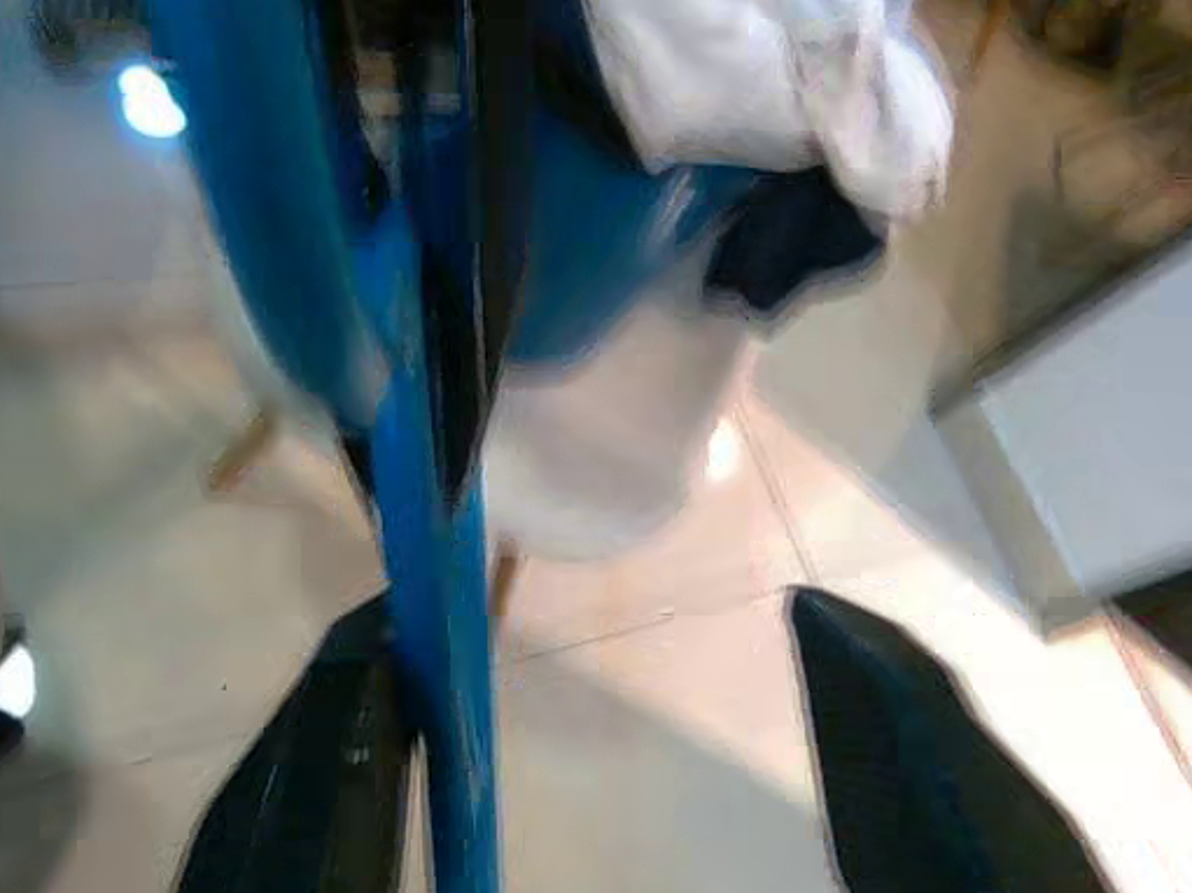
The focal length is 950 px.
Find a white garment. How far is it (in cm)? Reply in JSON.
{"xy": [761, 66], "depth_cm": 48.4}
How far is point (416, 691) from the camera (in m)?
0.094
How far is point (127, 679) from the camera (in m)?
0.923
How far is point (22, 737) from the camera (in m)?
0.877
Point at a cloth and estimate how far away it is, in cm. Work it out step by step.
Pixel: (796, 234)
Edges: (735, 296), (843, 196)
Size in pixels = √((843 − 735)² + (296 − 196)²) = 147 px
Actual size ≈ 8.2 cm
Depth = focal length × actual size / size in pixels = 950 × 8.2 / 147 = 53.0 cm
